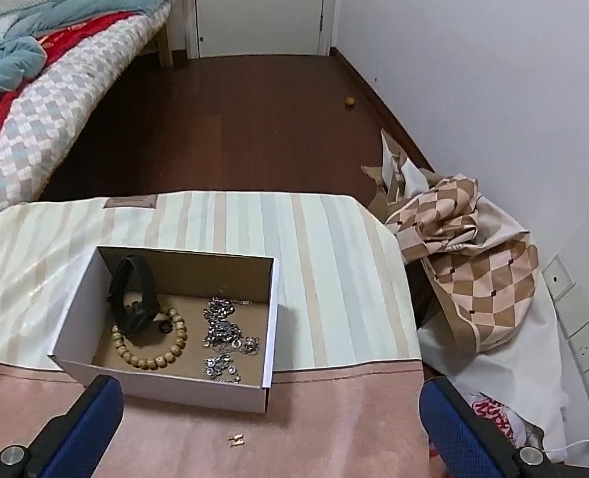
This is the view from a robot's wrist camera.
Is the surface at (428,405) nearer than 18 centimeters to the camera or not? yep
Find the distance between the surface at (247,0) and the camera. 187 centimeters
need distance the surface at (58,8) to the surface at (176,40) 83 centimeters
